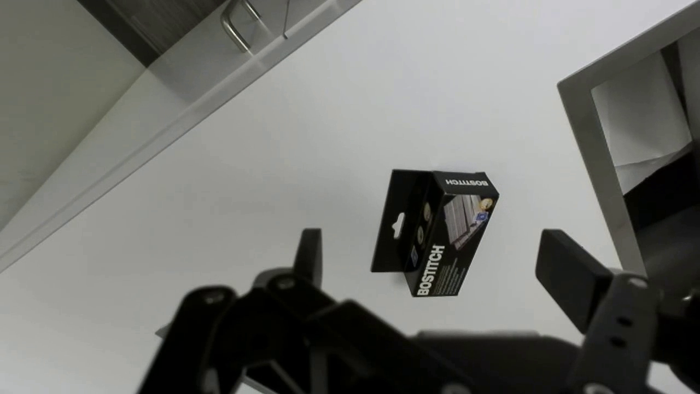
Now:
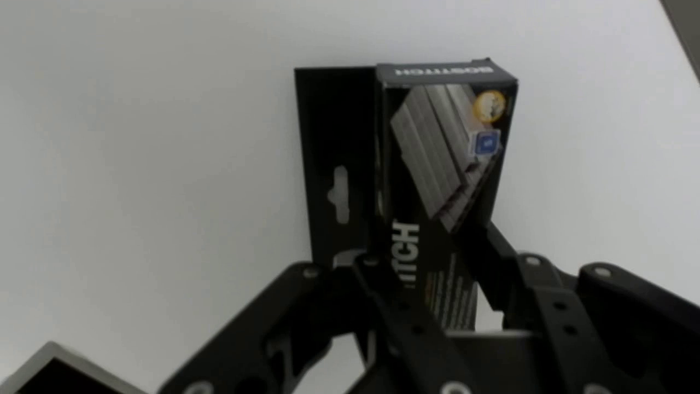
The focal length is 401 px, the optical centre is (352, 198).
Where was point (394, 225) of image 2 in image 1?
moved
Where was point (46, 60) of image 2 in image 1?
[279, 158]
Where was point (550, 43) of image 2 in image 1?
[531, 169]
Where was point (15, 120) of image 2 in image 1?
[247, 183]
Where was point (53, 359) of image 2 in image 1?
hidden
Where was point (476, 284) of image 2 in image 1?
moved
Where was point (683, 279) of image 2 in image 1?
hidden
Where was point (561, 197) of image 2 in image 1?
[522, 235]
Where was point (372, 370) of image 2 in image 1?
on the gripper
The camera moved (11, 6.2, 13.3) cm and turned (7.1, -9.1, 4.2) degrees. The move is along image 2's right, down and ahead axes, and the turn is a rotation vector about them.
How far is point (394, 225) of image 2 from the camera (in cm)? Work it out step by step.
Same point in image 1: it moved, so can't triangulate
Depth by eye ≈ 14.4 cm
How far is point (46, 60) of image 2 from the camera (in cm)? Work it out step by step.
Same point in image 1: (279, 158)
Lens distortion: small
Corrected for the turn = (279, 158) rotated by (-7.1, 9.1, -4.2) degrees = (343, 211)
Disparity in x = 343 - 46 = 297 px
Pixels from centre = 343 - 352 = -9 px
Depth = (focal length × move right - pixels from centre × move ahead) / disparity = (401 × 11 - (-9) × 13.3) / 297 = (4411 - (-119.7)) / 297 = 4530.7 / 297 = 15.3 cm
